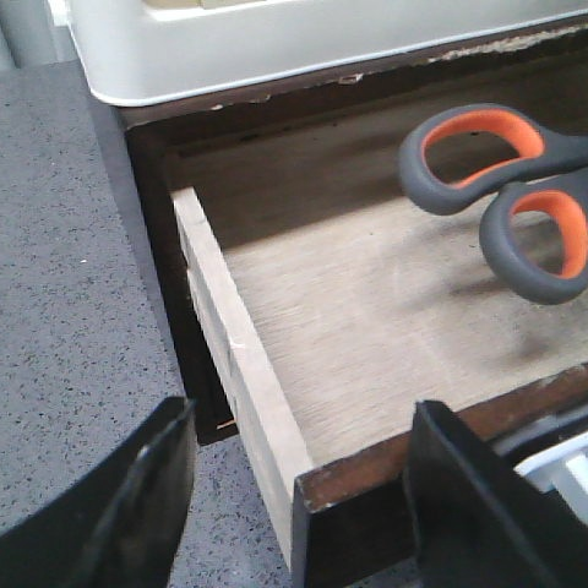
The lateral shift required before the jaws line up with the scissors is one hundred five millimetres right.
Along where the gripper points, the separation between its tips and the scissors is one hundred twenty-seven millimetres.
